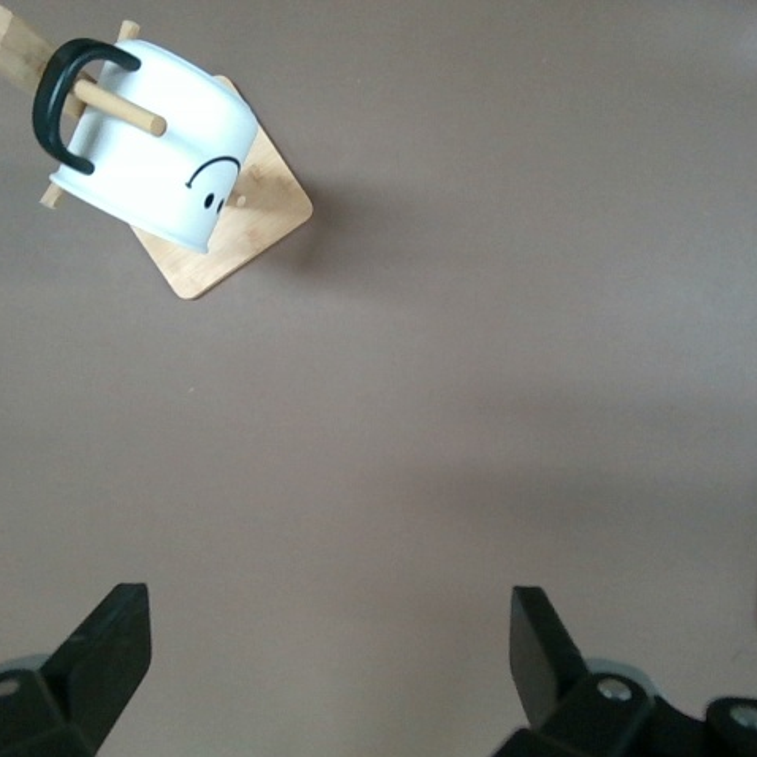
What distance is the cup from the camera at? around 324 mm
Any idea how wide the cup is? around 107 mm
